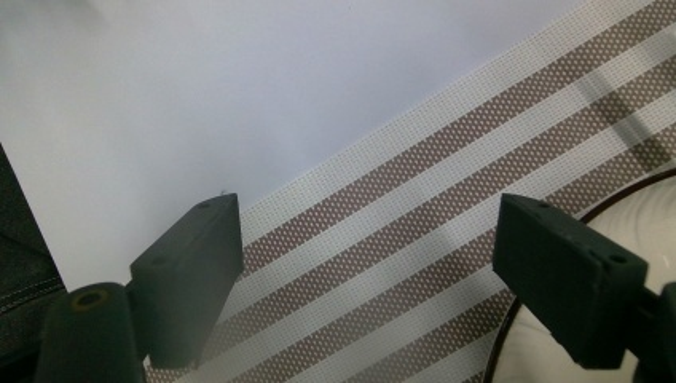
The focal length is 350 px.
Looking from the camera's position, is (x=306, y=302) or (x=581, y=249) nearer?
(x=581, y=249)

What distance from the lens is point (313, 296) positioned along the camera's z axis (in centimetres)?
14.6

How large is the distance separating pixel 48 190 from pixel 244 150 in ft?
0.321

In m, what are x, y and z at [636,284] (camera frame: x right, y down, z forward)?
(0.053, 0.017, 0.061)

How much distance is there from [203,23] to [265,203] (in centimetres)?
9.1

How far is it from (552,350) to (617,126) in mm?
92

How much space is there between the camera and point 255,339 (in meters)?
0.147

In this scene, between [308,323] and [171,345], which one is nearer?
[171,345]

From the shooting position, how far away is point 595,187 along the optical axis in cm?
13.8

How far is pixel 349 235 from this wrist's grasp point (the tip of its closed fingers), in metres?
0.037

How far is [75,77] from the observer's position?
0.167 m

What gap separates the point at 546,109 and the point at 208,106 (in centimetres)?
14.7

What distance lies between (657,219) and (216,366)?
18.0 centimetres

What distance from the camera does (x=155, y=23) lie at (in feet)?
0.541

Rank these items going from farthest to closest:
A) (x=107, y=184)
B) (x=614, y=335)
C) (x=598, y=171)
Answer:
(x=107, y=184) > (x=598, y=171) > (x=614, y=335)

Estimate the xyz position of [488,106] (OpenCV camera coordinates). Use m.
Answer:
(0.063, -0.036, 0.145)

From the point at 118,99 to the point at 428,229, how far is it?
0.507 ft

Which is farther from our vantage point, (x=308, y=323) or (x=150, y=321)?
(x=308, y=323)

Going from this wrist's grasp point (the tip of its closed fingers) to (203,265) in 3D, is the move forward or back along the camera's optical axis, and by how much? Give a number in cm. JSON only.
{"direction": "back", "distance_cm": 3.8}

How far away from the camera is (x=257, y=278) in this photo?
149 mm

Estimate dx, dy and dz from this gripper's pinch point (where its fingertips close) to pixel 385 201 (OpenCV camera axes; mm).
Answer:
(11, -2, 34)

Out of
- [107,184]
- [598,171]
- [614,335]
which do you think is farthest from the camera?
[107,184]

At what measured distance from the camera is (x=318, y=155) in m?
0.151

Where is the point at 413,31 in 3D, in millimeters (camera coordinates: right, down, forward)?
(33, -70, 151)

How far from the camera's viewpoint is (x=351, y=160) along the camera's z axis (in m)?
0.149

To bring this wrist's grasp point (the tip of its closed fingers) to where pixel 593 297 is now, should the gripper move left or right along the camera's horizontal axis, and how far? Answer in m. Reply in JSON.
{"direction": "right", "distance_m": 0.038}

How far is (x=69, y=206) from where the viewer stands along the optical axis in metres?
0.162
